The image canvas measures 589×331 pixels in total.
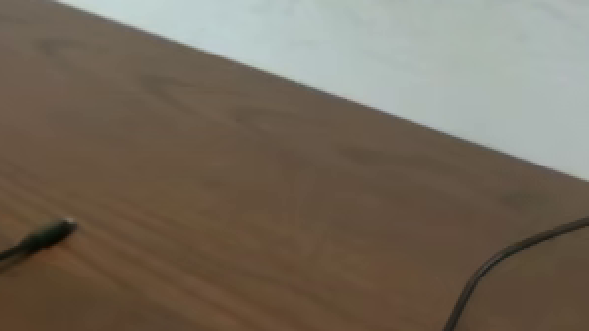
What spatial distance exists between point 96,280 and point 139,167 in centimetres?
12.1

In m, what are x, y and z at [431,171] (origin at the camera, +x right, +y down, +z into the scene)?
(0.116, 0.005, 0.533)

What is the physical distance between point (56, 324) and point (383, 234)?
0.705 feet

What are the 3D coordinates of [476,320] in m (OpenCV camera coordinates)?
(0.111, 0.094, 0.380)

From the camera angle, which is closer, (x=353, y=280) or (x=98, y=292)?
(x=98, y=292)

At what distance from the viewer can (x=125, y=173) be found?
0.454 m

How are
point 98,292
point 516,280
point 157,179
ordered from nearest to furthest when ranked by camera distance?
1. point 98,292
2. point 516,280
3. point 157,179

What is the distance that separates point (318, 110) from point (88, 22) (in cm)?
25.7

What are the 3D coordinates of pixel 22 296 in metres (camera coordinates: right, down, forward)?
(-0.137, 0.067, 0.339)

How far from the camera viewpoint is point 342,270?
0.399 metres

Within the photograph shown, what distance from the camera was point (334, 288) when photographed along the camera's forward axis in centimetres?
38.4

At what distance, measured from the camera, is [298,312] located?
360 mm

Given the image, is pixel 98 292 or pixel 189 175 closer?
pixel 98 292

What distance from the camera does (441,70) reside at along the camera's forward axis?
0.575 m

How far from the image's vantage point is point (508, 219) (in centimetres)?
49.0

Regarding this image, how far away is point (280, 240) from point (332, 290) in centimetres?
5.2

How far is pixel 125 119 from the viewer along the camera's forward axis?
52.0 centimetres

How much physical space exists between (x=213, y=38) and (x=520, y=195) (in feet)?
1.086

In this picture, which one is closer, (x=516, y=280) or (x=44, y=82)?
(x=516, y=280)

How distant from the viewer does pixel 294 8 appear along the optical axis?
604 mm

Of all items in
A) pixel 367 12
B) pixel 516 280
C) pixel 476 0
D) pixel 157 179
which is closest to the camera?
pixel 516 280

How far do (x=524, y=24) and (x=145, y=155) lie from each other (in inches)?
12.88

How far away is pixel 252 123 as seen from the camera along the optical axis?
552 mm
